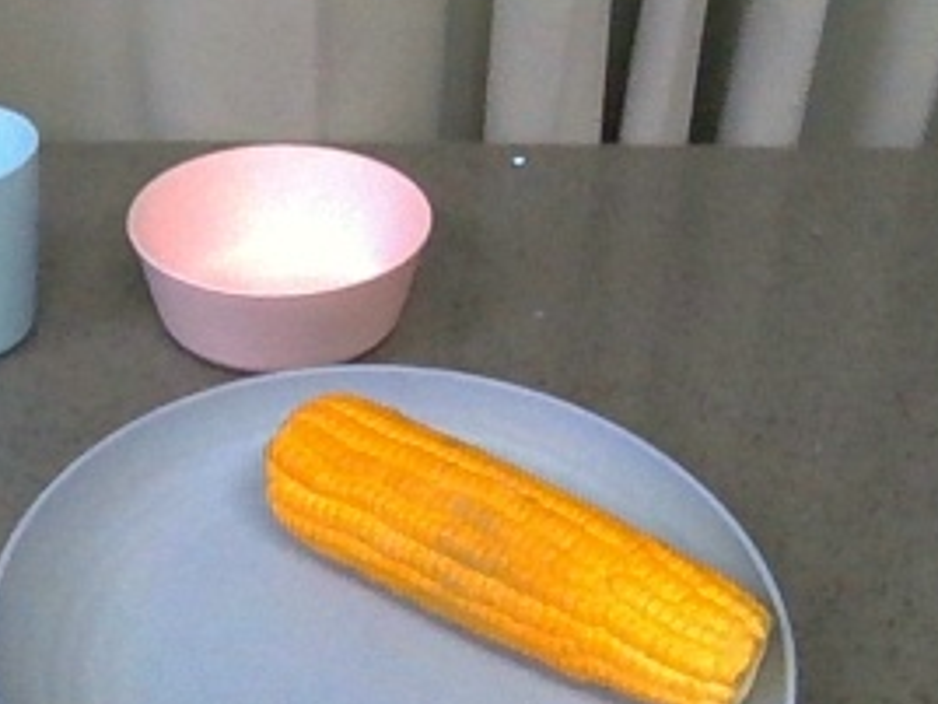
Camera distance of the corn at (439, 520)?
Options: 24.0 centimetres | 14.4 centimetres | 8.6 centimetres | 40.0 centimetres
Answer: 40.0 centimetres
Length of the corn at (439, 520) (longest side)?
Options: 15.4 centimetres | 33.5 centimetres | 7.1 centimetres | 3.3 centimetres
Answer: 15.4 centimetres
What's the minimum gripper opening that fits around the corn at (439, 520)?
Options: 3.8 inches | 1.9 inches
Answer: 1.9 inches
